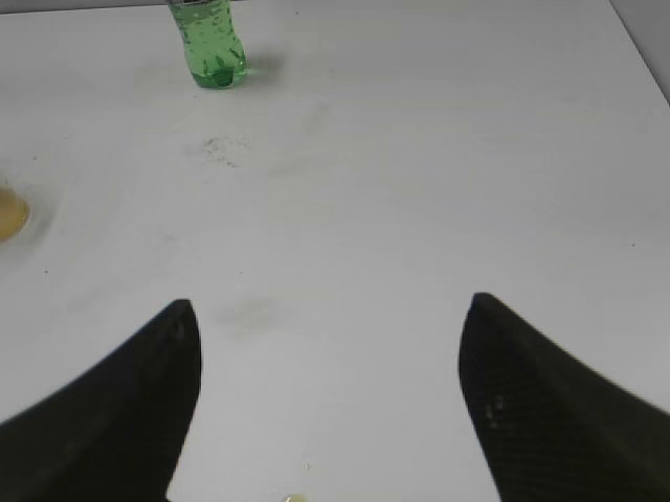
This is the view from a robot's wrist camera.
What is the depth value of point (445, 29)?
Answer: about 0.576 metres
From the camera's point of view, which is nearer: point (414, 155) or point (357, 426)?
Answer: point (357, 426)
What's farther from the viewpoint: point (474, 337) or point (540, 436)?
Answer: point (474, 337)
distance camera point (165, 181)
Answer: about 0.464 metres
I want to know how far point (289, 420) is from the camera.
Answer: about 0.330 metres
